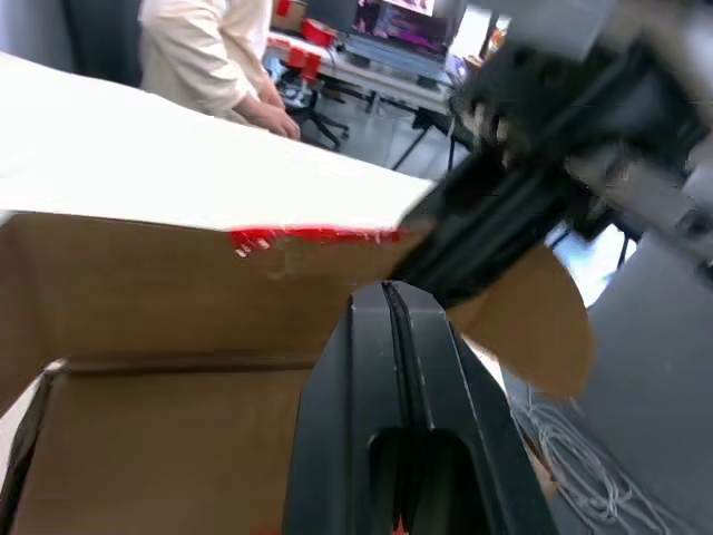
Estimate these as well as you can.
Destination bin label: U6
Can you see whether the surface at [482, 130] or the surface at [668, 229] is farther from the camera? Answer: The surface at [482, 130]
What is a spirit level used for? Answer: A spirit level is used to check whether a surface is perfectly horizontal or vertical.
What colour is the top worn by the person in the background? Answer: The person's top is a pale cream colour.
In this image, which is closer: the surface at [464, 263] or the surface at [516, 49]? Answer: The surface at [516, 49]
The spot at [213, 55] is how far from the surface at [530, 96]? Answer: 950 mm
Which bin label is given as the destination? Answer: Bin U6
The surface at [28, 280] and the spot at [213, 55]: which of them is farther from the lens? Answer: The spot at [213, 55]
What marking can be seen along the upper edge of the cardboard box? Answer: There is a shiny, uneven red strip along the box's upper edge.
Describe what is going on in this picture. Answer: A dark gripper is held over an open cardboard box next to a white surface, with another dark mechanical arm reaching in from the upper right. Behind them, a person in a light top is by the white surface, and there are desks and a screen farther back in the room.
